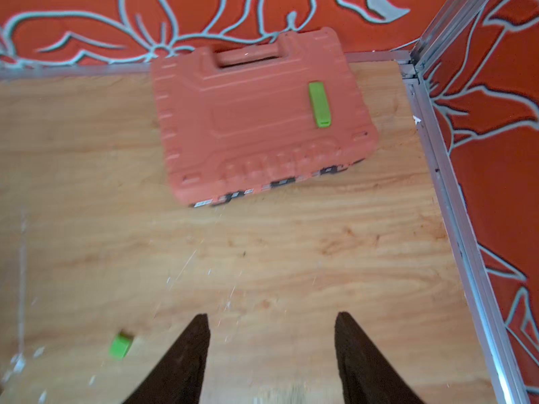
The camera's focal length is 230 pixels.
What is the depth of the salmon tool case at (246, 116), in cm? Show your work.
Actual size ≈ 25.9 cm
Endpoints: (161, 138), (357, 88)
Size in pixels = sqrt((357 - 161)^2 + (138 - 88)^2) = 202 px
Depth = focal length * actual size / size in pixels = 230 * 25.9 / 202 = 29.5 cm
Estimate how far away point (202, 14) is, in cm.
32.7
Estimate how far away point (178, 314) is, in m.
0.273
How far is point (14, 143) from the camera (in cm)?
31.6
